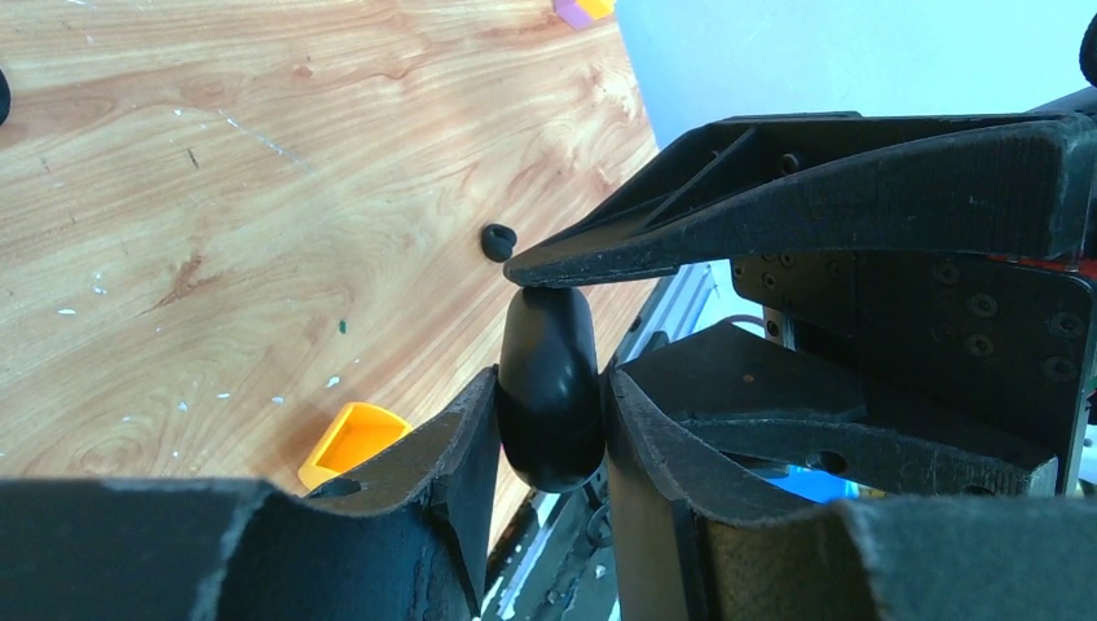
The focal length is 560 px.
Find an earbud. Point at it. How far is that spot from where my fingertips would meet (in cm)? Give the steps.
Where the fingertips would meet: pixel (553, 381), depth ≈ 14.9 cm
Earbud: pixel (550, 401), depth ≈ 12.0 cm
Ahead = object depth - fingertip depth = 12.0 - 14.9 = -2.9 cm
Right of the fingertips ≈ 0.0 cm
Down from the fingertips ≈ 0.1 cm
Distance = sqrt(ahead^2 + right^2 + down^2) = sqrt((-2.9)^2 + 0.0^2 + 0.1^2) = 2.9 cm
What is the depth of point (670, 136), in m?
0.649
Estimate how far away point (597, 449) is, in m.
0.124
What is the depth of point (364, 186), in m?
0.274
